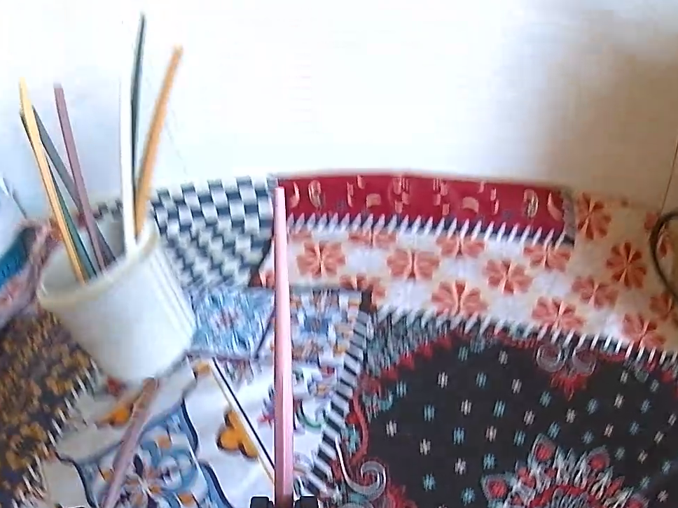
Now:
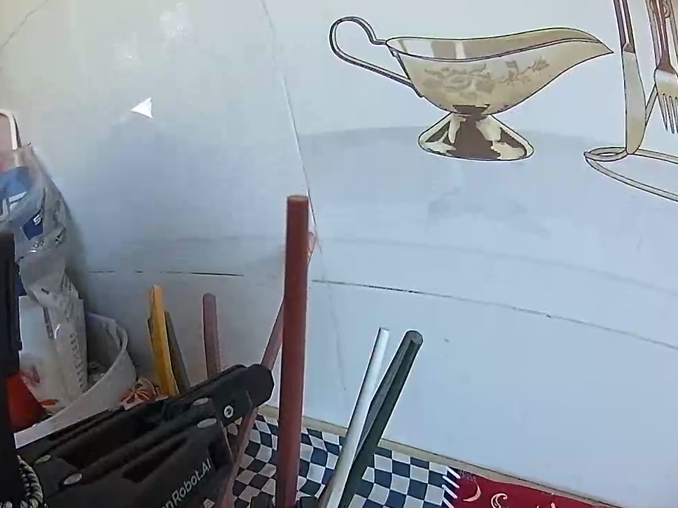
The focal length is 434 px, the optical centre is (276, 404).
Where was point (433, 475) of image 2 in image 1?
[258, 190]
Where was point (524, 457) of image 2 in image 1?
[322, 151]
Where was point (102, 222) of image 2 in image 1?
out of view
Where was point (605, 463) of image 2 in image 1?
[388, 134]
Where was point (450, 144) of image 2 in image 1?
out of view
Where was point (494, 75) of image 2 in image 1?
out of view
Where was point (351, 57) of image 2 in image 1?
out of view
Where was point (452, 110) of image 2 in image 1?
out of view
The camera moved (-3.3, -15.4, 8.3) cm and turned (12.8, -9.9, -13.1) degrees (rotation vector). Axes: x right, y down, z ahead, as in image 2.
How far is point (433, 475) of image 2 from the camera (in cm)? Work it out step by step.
In image 1: (258, 190)
Lens distortion: too large to triangulate
Depth by eye ≈ 30.0 cm
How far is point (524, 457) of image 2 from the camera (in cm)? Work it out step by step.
In image 1: (322, 151)
Lens distortion: too large to triangulate
Depth by eye ≈ 25.6 cm
